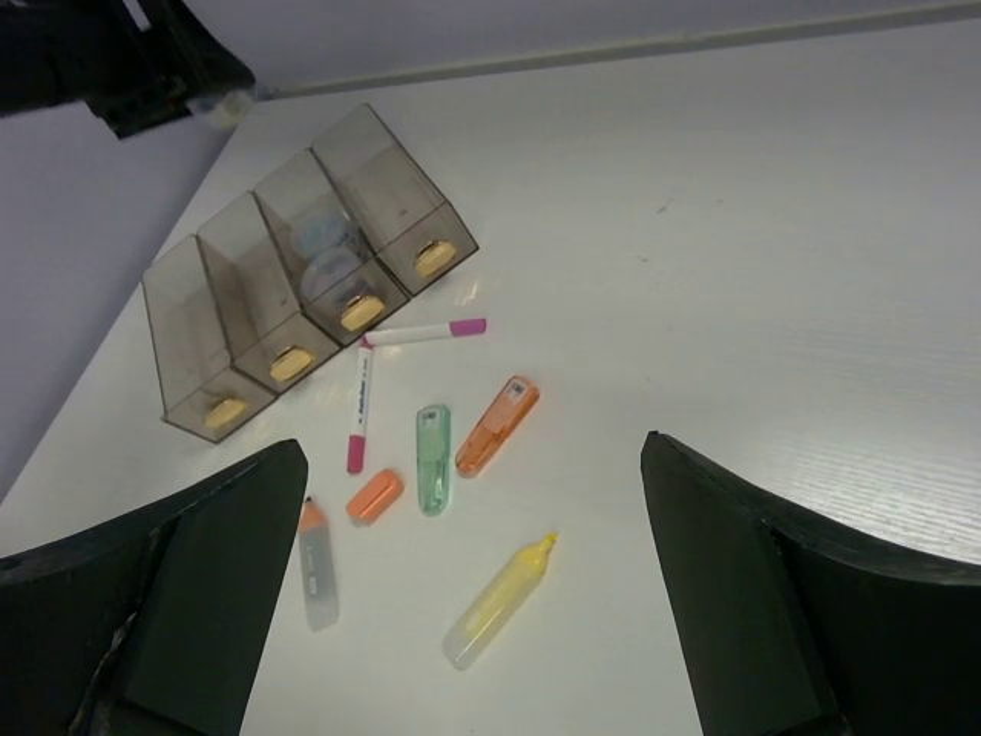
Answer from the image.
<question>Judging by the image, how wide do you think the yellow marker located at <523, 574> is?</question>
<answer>It measures about 0.9 inches.</answer>
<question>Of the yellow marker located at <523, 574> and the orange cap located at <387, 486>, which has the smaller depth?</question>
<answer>The yellow marker is the nearer one.</answer>
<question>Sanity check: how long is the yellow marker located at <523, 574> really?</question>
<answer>About 4.2 inches, I think.</answer>
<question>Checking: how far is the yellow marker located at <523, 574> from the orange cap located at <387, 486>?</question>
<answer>I'd say 5.1 inches.</answer>
